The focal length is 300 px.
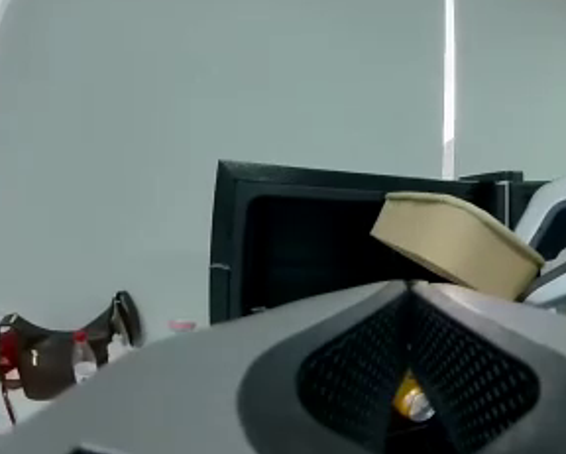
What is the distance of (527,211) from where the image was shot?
0.609ft

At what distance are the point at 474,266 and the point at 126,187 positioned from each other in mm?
963

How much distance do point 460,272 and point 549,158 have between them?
1.31 m

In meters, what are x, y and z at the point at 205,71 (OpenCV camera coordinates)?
(-0.265, -0.454, 0.870)

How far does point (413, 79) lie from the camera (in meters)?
0.88

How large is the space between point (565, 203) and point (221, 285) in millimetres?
337

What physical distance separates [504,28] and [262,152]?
116.0 cm

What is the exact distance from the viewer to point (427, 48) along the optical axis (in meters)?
0.85

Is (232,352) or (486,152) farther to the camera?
(486,152)

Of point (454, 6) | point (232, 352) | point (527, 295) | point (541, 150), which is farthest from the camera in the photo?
point (541, 150)

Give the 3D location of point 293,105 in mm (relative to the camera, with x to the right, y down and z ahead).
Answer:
(18, -373, 890)

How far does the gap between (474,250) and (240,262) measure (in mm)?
237

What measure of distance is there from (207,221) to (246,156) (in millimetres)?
223

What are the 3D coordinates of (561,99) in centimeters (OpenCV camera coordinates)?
(127.5, -54.5, 88.1)

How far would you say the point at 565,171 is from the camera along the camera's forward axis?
93.7 centimetres

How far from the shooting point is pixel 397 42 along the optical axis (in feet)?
2.80

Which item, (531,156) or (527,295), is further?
(531,156)

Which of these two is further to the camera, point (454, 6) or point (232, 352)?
point (454, 6)

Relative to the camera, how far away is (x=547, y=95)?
2.882 feet

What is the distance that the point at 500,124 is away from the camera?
900 millimetres

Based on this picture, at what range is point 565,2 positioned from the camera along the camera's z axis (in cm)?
78.7

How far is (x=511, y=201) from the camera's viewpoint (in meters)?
0.29

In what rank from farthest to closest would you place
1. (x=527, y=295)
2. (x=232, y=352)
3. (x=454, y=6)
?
(x=454, y=6) → (x=527, y=295) → (x=232, y=352)
